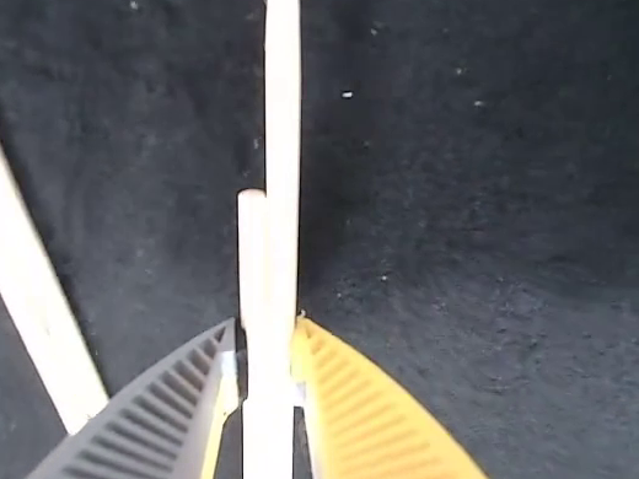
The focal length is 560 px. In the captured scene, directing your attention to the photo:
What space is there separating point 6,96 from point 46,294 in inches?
1.93

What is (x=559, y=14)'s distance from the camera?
0.381 feet

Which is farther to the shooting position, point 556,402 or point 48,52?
point 556,402

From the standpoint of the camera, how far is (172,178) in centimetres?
12.8

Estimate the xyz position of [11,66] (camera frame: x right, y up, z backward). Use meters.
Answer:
(-0.066, 0.037, -0.116)

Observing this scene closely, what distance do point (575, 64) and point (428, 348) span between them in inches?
2.93

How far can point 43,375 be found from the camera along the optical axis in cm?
14.8

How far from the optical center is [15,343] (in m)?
0.14

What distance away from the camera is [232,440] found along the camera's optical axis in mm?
157

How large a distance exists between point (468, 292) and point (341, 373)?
0.05m

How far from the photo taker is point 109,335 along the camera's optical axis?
14.5 centimetres

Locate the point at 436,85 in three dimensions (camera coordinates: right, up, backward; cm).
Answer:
(2.5, 3.2, -12.1)

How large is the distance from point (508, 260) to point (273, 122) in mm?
65

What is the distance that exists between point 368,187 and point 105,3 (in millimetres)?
68

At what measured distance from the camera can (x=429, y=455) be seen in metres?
0.09

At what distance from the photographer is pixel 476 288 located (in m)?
0.14

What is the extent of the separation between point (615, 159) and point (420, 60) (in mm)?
49

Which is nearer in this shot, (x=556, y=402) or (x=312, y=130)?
(x=312, y=130)

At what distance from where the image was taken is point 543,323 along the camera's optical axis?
0.15m

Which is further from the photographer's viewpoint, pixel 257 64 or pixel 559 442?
pixel 559 442

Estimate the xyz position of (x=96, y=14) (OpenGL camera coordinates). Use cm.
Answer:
(-4.6, 4.6, -11.3)
